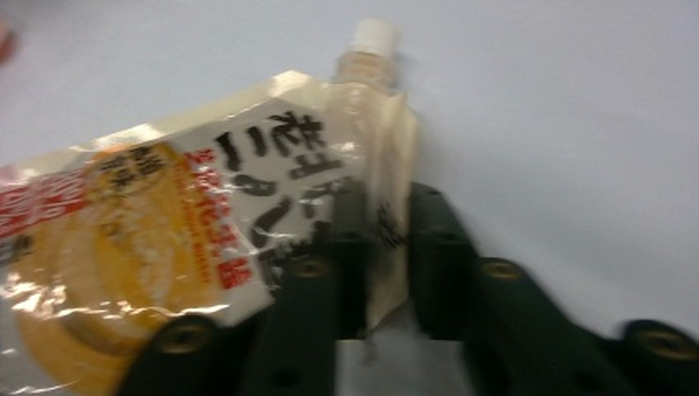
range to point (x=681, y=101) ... 12.8 cm
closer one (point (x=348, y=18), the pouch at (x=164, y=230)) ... The pouch at (x=164, y=230)
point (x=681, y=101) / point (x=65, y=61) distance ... 24.9 cm
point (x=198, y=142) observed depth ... 11.8 cm
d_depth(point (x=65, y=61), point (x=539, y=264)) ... 5.3 cm
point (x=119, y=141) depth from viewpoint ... 13.0 cm
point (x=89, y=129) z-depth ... 13.9 cm
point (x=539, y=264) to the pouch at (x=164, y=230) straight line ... 10.8 cm
